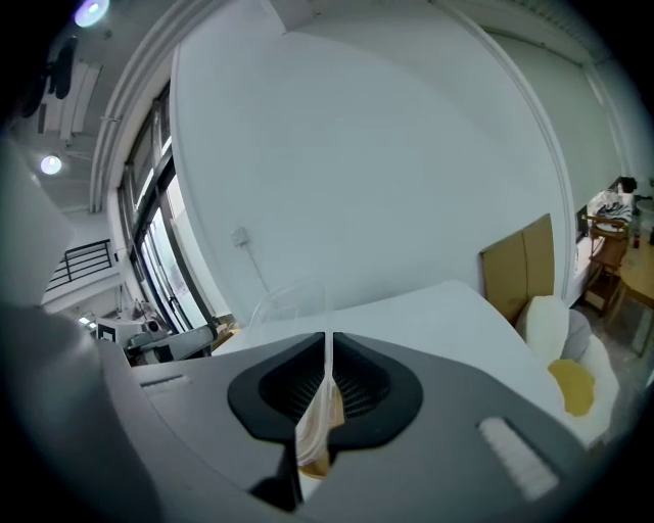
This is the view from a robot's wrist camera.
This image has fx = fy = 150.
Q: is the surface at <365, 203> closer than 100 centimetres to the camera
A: Yep
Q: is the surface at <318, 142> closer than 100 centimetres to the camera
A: Yep
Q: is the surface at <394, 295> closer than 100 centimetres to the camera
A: Yep
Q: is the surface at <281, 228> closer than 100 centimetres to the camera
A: Yep
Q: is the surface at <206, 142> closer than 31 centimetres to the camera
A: Nope
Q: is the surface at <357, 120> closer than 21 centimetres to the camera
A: Nope
